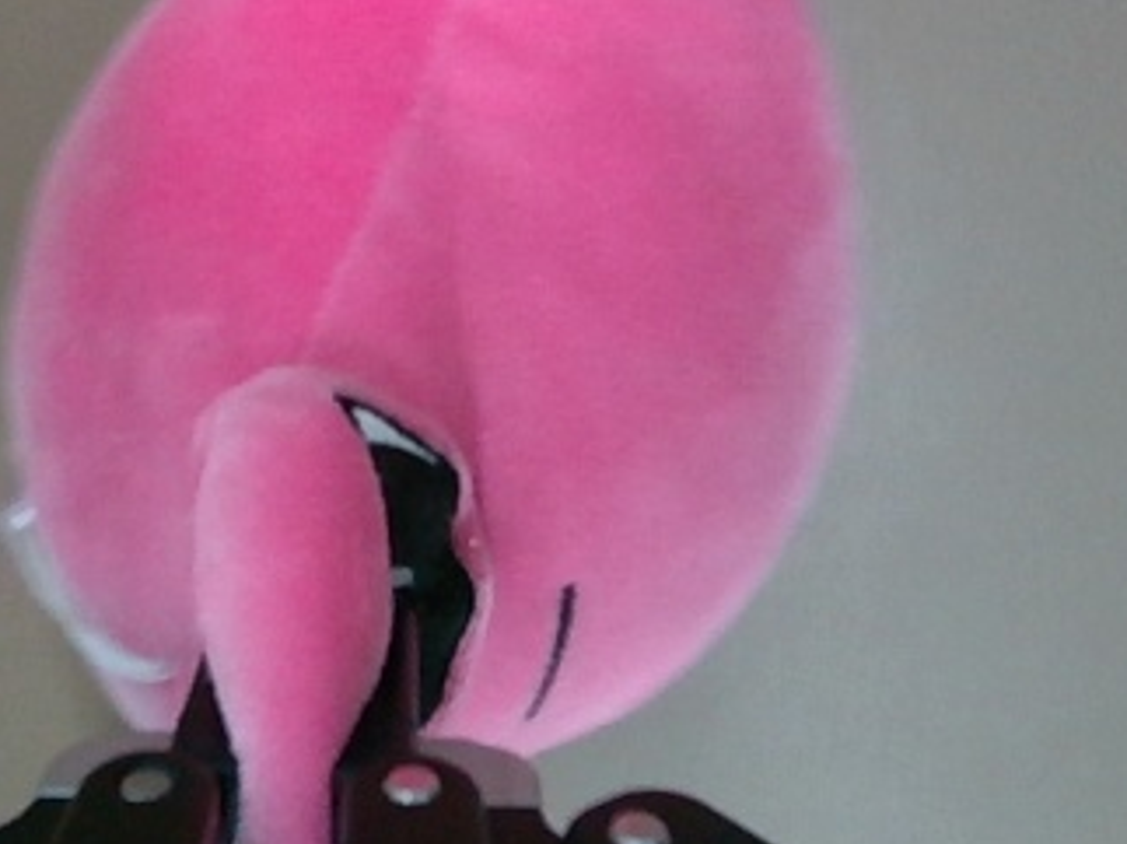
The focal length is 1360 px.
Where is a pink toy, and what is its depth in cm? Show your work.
Location: (453, 180)
Endpoints: (99, 78), (670, 675)
Size in the image = sqrt((670 - 99)^2 + (675 - 78)^2) = 826 px
Actual size ≈ 11.7 cm
Distance = focal length * actual size / size in the image = 1360 * 11.7 / 826 = 19.3 cm
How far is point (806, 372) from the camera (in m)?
0.200
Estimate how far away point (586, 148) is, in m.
0.186
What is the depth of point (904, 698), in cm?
44.7
